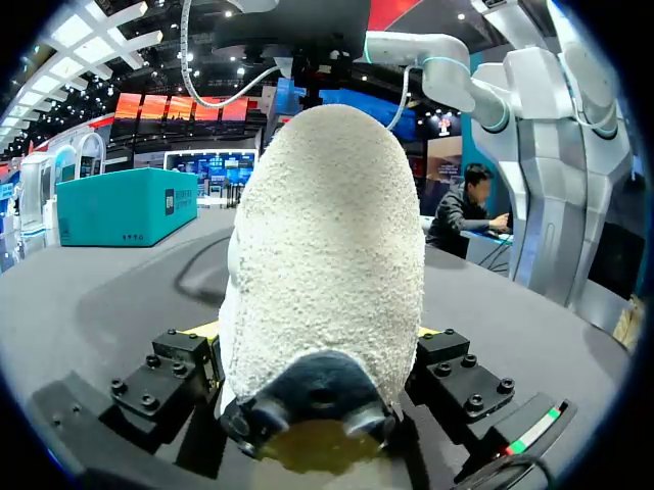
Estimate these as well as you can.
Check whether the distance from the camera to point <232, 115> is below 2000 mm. Nope
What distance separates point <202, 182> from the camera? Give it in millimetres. 4798 mm
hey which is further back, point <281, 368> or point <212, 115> Point <212, 115>
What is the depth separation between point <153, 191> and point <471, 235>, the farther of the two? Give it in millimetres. 727 mm
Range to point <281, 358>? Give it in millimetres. 50 mm
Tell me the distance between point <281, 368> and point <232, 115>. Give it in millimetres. 6102 mm
